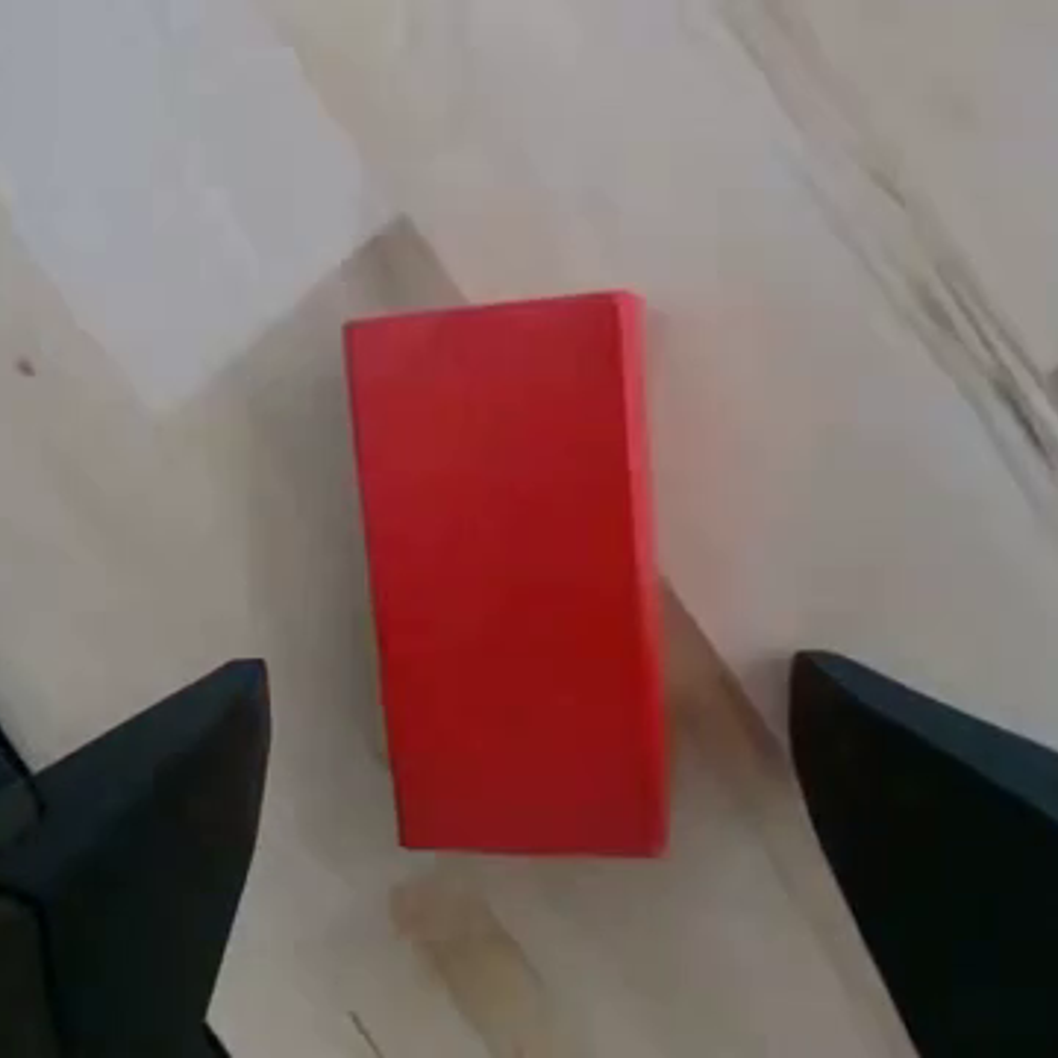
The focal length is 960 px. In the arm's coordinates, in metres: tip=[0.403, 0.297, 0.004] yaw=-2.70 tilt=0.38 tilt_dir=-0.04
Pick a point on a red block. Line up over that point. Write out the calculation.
Red block: at (509, 574)
Going straight down, the gripper lands at: (545, 691)
Gap right in the picture: about -0.003 m
Gap up in the picture: about 0.016 m
Picture right, in the arm's axes = (cos(yaw), sin(yaw)) = (cos(-2.70), sin(-2.70)) = (-0.904, -0.427)
Picture up, in the arm's axes = (-sin(yaw), cos(yaw)) = (0.427, -0.904)
Move = gap right * picture right + gap up * picture up = -0.003 * (-0.904, -0.427) + 0.016 * (0.427, -0.904) = (0.010, -0.013) m
New position = tip + move = (0.403, 0.297) + (0.010, -0.013) = (0.413, 0.284) m
Distance to move = sqrt(0.010^2 + (-0.013)^2) = 0.016 m
Lined up before moving (within 0.02 m)? 0.016 < 0.02, so yes
